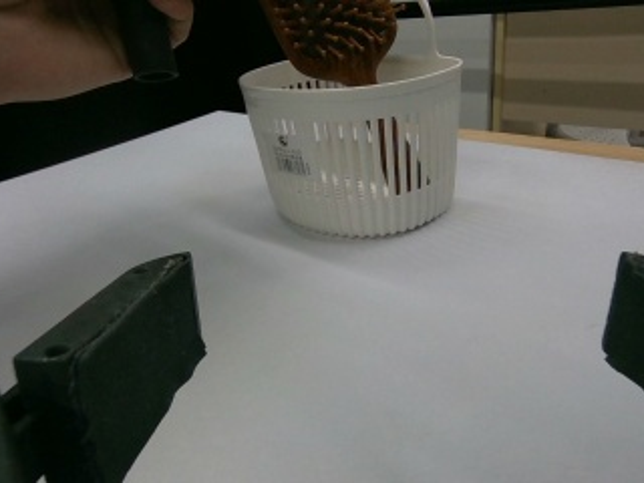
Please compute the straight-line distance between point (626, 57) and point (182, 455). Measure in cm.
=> 141.0 centimetres
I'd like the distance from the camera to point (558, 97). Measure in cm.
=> 127.6 centimetres
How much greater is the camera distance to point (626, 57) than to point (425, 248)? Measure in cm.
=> 83.1 centimetres
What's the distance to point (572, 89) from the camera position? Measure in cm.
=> 123.9 centimetres
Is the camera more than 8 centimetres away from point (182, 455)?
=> Yes
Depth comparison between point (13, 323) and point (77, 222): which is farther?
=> Point (77, 222)
